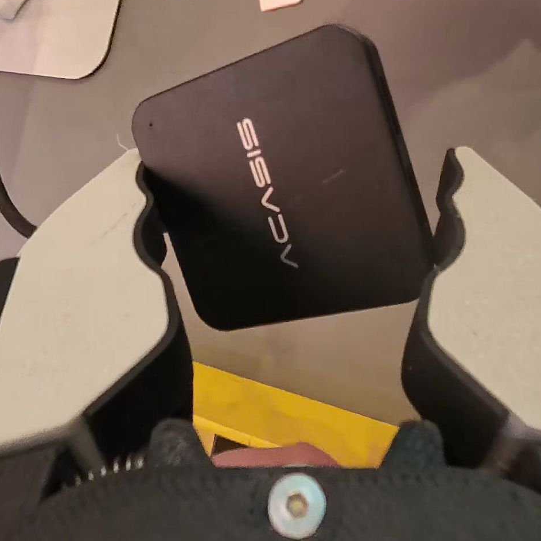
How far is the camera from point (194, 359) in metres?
0.339

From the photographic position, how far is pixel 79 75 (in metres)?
0.361

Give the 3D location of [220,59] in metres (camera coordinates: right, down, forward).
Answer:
(-0.037, -0.158, 0.323)

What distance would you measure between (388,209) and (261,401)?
0.203 meters

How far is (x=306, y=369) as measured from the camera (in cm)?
31.2

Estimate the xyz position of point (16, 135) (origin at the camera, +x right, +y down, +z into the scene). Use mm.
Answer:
(-214, -117, 389)

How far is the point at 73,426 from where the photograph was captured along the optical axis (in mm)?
67

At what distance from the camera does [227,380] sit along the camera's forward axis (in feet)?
1.007

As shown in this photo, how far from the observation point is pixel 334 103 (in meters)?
0.093

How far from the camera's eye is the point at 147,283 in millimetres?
84

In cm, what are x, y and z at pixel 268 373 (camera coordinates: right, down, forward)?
(0.0, 6.3, 32.1)

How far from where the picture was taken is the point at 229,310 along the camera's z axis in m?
0.119

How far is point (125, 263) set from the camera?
8.8 centimetres
